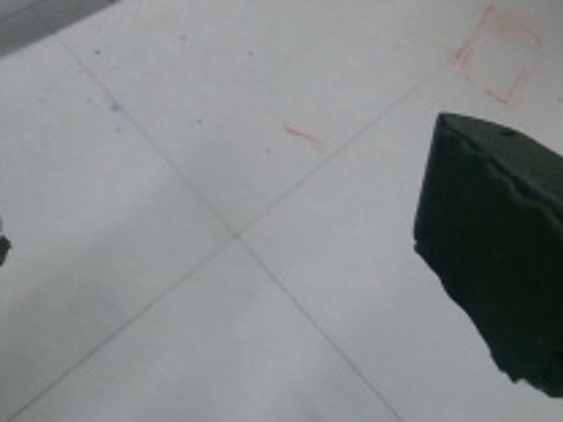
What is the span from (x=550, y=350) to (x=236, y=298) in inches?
3.18

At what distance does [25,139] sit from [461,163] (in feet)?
0.355

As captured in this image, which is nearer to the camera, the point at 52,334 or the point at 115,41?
the point at 52,334

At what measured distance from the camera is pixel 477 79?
22.4cm

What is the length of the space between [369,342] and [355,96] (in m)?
0.081

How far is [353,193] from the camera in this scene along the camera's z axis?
18.1cm

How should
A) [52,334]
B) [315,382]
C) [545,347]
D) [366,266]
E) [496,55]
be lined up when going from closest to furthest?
[545,347] → [52,334] → [315,382] → [366,266] → [496,55]

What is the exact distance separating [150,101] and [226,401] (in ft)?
0.282

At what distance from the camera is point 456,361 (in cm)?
17.0

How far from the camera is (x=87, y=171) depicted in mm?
151

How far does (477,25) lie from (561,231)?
17.5 cm

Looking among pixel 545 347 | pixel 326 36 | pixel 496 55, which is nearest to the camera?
pixel 545 347

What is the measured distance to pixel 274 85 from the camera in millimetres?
188

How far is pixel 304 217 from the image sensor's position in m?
0.171

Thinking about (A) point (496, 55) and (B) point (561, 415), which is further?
(A) point (496, 55)

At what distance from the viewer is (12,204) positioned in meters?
0.139

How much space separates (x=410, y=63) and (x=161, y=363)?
13.8 cm

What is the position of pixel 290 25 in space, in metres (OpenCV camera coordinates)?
(0.002, -0.063, 0.203)

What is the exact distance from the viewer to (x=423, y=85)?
21.3 cm

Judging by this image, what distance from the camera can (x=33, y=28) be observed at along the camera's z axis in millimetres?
164

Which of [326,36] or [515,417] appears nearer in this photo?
[515,417]

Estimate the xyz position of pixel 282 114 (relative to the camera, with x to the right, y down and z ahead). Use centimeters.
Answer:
(0.0, -3.0, 18.4)

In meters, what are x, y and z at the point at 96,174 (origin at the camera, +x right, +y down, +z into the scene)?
(-0.050, -0.010, 0.152)
